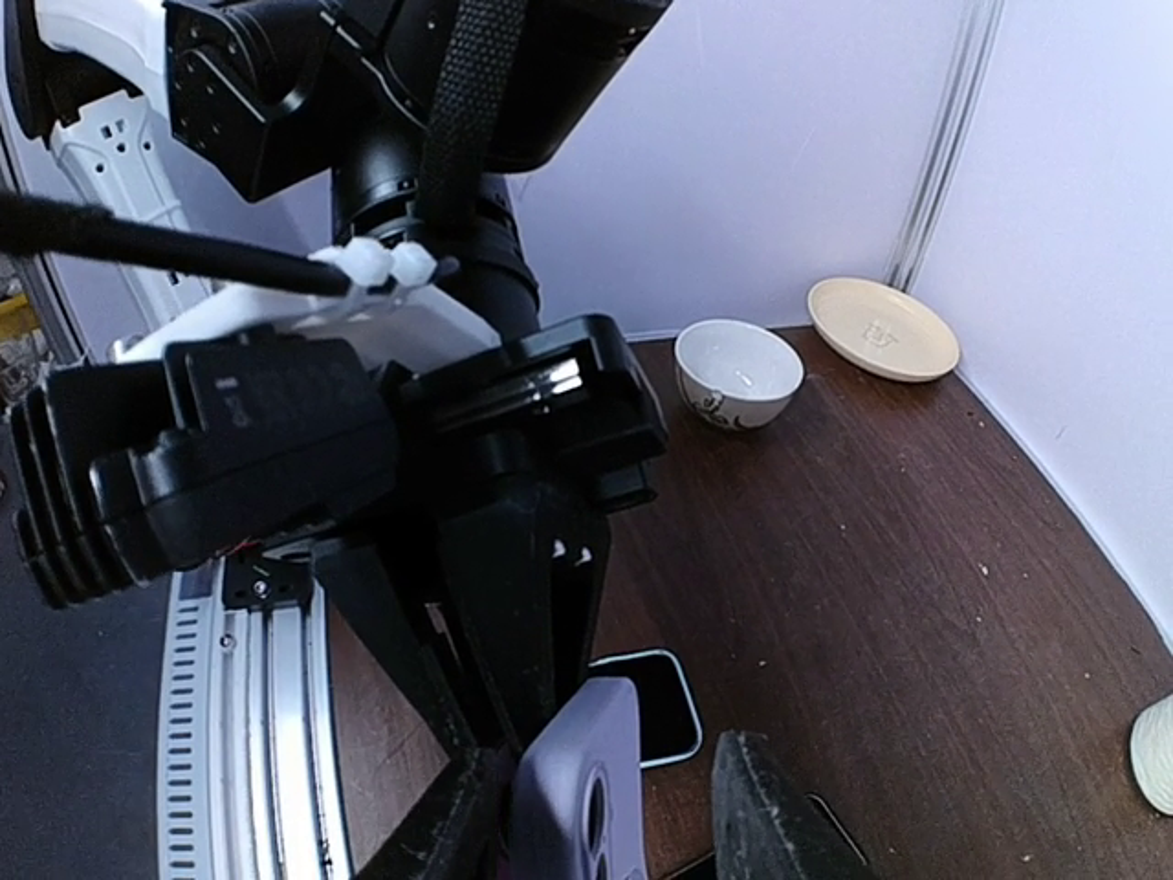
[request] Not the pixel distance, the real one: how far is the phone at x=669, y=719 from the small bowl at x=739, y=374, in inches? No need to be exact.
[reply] 13 inches or so.
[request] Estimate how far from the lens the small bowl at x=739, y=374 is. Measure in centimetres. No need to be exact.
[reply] Depth: 57 centimetres.
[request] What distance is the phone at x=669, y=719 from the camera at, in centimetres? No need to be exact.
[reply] Looks like 36 centimetres.
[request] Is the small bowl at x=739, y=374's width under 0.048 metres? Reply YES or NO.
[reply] NO
